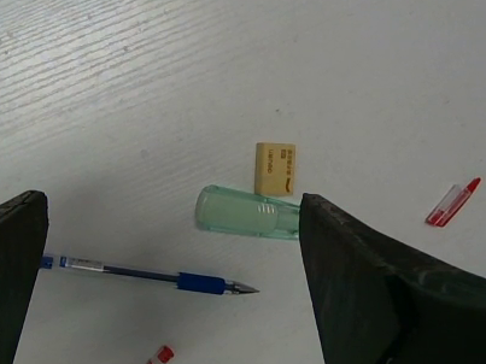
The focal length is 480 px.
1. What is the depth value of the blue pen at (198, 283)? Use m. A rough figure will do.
Somewhere near 0.29 m.
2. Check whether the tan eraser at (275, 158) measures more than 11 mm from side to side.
Yep.
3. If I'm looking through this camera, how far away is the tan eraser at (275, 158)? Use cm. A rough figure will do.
29 cm from the camera.
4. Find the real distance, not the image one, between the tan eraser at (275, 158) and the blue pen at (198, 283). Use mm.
Looks like 91 mm.
